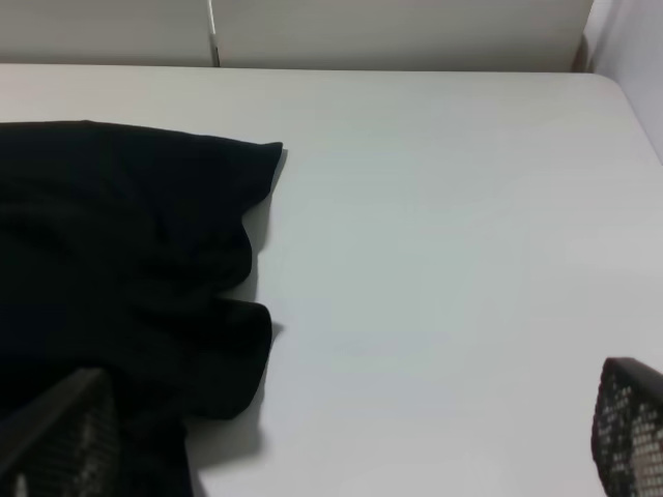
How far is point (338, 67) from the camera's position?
697 mm

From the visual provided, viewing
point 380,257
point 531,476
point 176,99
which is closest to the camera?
point 531,476

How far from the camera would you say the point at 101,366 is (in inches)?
14.89

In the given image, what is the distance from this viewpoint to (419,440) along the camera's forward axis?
39.7 cm

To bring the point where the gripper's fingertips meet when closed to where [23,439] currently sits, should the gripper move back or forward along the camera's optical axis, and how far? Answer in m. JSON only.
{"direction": "back", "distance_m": 0.027}

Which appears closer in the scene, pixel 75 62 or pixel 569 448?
pixel 569 448

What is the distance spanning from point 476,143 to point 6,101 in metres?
0.46

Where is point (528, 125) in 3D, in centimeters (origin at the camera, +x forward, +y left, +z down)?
(61.2, -18.8, -11.9)

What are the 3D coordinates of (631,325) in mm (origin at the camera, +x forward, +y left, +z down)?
(458, -214, 55)

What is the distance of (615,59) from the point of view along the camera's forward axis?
670mm

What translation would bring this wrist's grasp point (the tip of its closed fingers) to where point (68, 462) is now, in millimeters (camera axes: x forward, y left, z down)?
(-14, 47, 6)

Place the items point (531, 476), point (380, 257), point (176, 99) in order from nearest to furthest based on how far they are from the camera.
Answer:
1. point (531, 476)
2. point (380, 257)
3. point (176, 99)

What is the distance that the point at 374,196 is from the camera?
0.54m

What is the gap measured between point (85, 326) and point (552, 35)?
0.55 meters

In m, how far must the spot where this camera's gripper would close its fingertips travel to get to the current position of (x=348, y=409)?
0.30

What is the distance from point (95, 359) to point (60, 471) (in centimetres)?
29.1

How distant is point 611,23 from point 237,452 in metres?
0.58

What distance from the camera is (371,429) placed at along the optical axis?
40.1 centimetres

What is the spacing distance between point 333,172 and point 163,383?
0.26 meters

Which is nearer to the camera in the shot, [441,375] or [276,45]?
[441,375]

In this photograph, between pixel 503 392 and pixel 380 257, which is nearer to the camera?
pixel 503 392

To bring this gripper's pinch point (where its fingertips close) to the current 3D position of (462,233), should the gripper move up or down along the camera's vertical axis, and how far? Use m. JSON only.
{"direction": "up", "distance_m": 0.043}

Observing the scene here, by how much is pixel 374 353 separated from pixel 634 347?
7.16 inches

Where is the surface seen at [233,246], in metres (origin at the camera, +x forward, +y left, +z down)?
(0.484, 0.077, -0.002)

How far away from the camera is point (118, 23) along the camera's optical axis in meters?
0.65

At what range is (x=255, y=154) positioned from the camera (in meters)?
0.56

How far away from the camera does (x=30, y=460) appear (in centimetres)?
9.5
